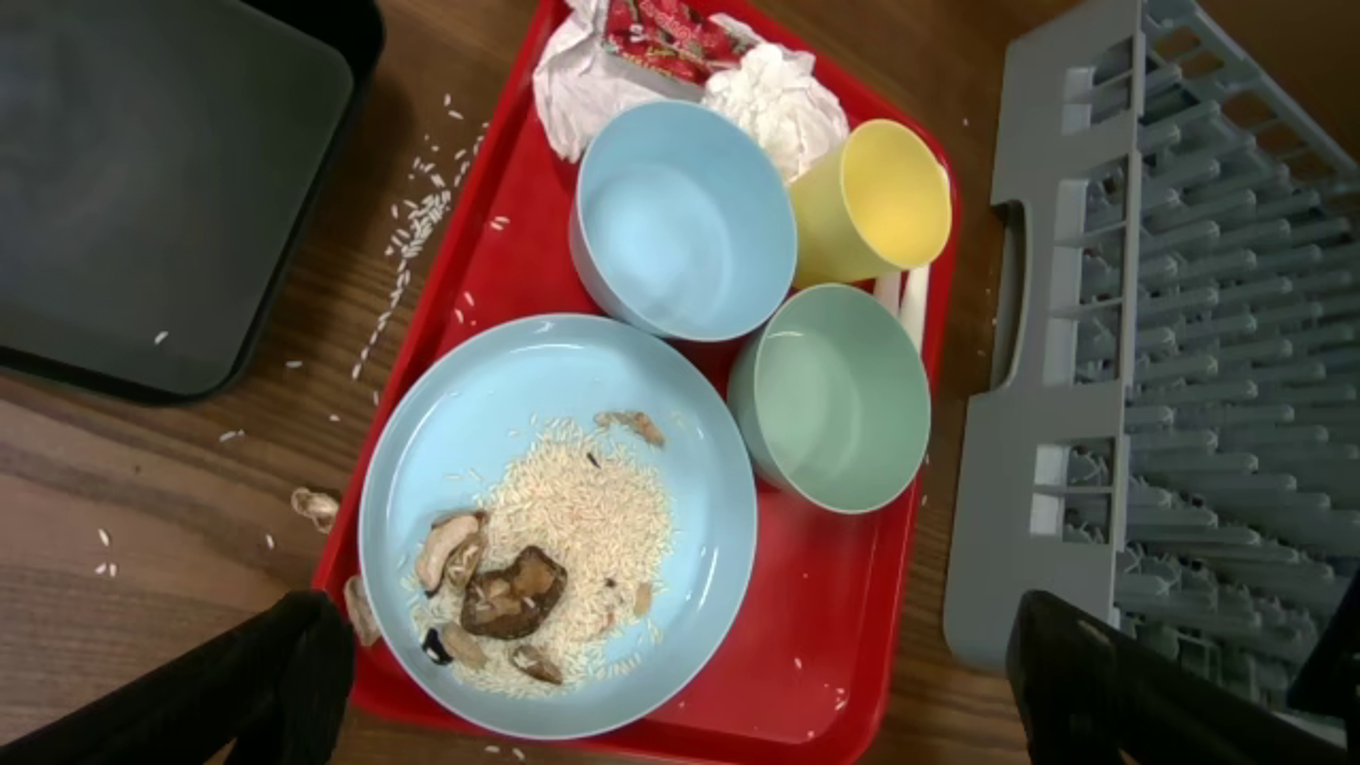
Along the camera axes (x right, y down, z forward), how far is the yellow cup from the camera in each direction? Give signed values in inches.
(4.3, -4.2, 15.4)
